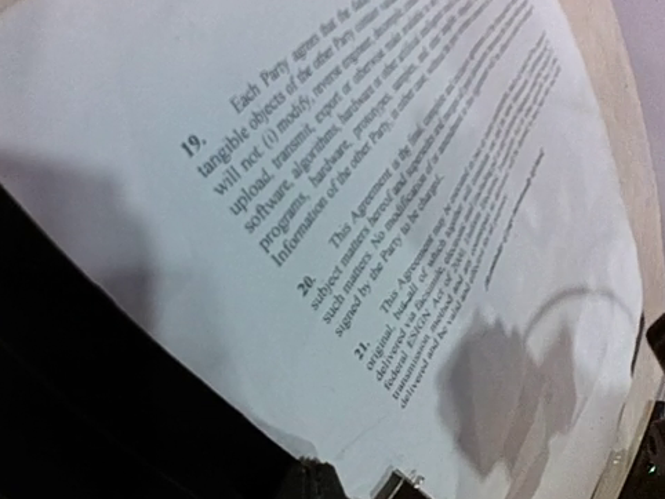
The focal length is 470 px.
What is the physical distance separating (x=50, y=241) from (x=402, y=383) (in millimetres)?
90

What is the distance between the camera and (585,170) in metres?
0.229

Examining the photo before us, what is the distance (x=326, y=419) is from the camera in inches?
4.00

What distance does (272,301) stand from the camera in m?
0.094

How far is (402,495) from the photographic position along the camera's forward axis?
0.117 meters

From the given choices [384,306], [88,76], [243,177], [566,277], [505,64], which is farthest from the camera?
[566,277]

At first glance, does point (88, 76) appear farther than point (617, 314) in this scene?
No

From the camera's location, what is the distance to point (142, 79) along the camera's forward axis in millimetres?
78

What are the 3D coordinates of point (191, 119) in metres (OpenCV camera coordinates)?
(-0.027, -0.025, 0.085)

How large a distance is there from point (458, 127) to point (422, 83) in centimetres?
2.0

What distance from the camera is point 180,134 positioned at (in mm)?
83

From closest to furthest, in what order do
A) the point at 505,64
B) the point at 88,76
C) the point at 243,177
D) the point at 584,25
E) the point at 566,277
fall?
the point at 88,76 < the point at 243,177 < the point at 505,64 < the point at 566,277 < the point at 584,25

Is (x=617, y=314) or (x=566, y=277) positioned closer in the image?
(x=566, y=277)

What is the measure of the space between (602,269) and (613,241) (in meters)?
0.034

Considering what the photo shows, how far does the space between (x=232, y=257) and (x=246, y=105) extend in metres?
0.032

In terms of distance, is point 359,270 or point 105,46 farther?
point 359,270

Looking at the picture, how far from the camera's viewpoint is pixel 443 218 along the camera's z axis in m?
0.134

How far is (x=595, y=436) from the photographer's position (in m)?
0.240

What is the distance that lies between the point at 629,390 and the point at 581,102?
21.9 cm

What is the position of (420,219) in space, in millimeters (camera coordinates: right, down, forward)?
(24, -8, 127)

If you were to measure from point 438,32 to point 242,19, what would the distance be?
0.076 metres

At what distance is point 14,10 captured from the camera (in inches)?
2.36

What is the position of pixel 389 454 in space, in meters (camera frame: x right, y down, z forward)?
(0.015, 0.054, 0.115)
